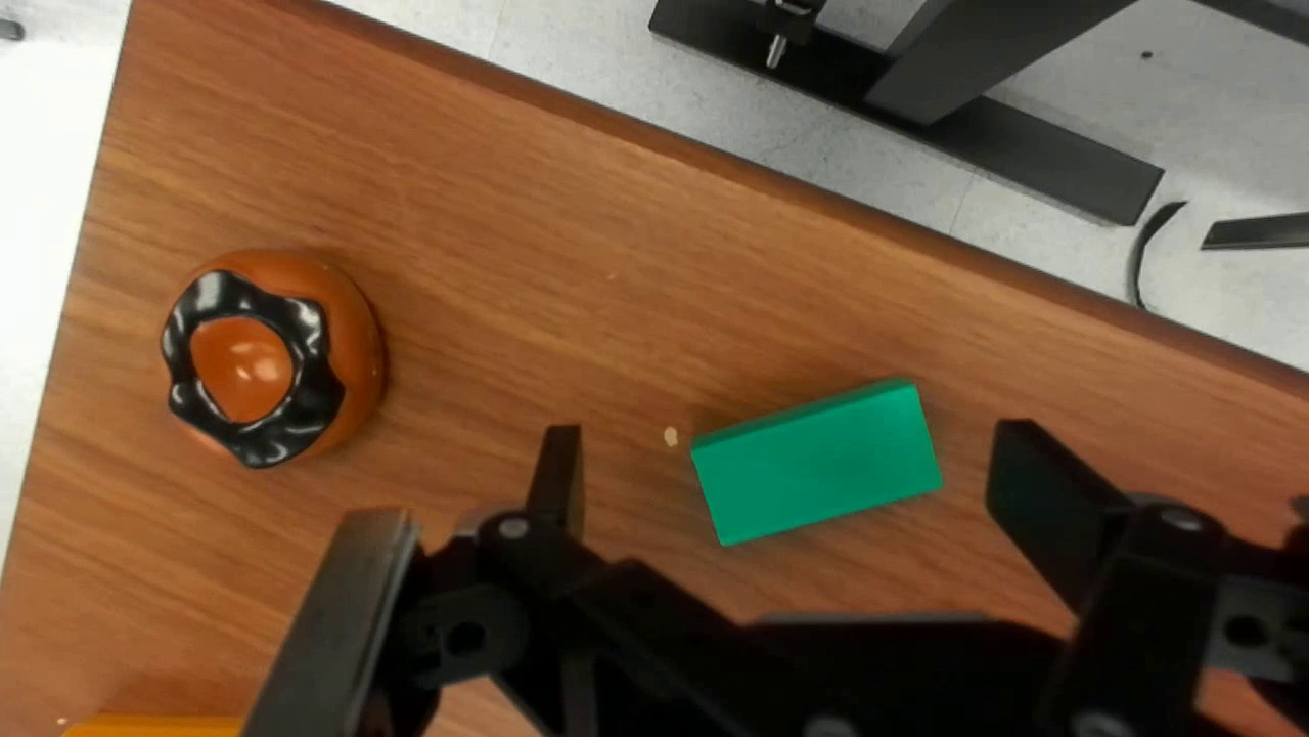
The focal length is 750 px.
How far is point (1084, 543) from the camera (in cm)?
13.0
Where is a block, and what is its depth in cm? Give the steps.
Pixel: (817, 466)
Endpoints: (703, 494), (929, 429)
Span in the image = √((929 − 703)² + (494 − 429)²) = 235 px
Real span ≈ 6.0 cm
Depth = focal length × real span ÷ span in the image = 750 × 6.0 ÷ 235 = 19.1 cm
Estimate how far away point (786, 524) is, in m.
0.198
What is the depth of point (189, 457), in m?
0.235
